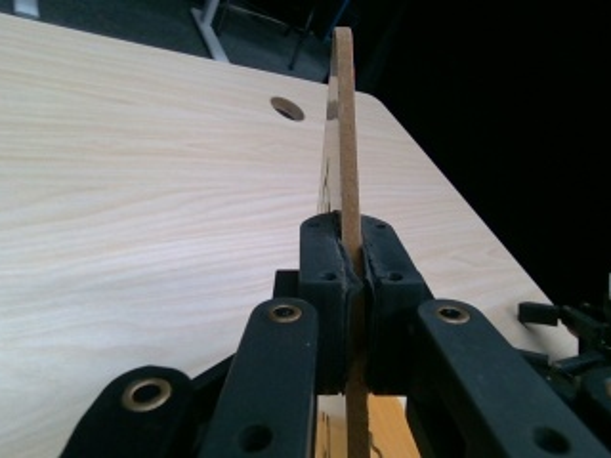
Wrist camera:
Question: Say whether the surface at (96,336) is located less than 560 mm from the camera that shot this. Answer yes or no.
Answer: yes

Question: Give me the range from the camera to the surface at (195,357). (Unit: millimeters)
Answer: ~258 mm

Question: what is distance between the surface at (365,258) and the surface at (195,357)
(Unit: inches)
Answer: ~7.9 in

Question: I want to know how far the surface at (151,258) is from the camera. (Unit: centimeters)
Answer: ~28.9 cm

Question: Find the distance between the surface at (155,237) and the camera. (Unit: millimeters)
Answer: ~303 mm

